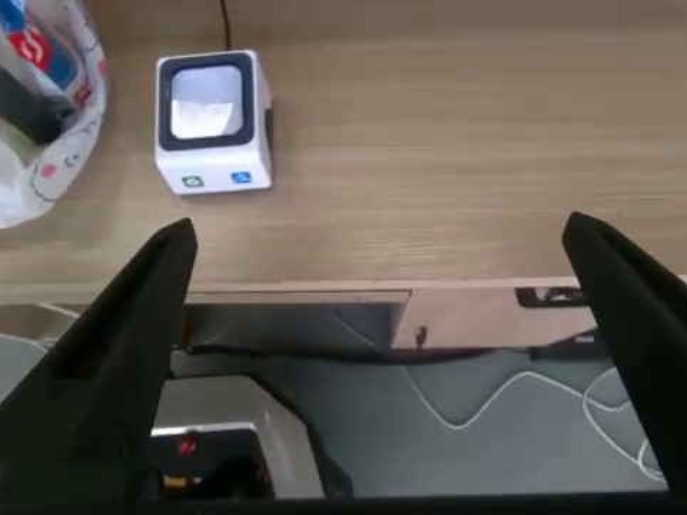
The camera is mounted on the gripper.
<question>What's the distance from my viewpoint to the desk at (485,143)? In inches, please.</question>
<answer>I'd say 18.3 in.</answer>
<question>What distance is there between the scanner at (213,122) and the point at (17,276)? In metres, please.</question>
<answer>~0.233 m</answer>
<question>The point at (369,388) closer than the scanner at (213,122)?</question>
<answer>No.</answer>
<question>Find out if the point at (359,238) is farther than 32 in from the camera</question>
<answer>No.</answer>
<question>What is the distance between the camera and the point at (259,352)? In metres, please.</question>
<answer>1.110 m from the camera.</answer>
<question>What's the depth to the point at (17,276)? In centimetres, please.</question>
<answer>I'd estimate 42.8 cm.</answer>
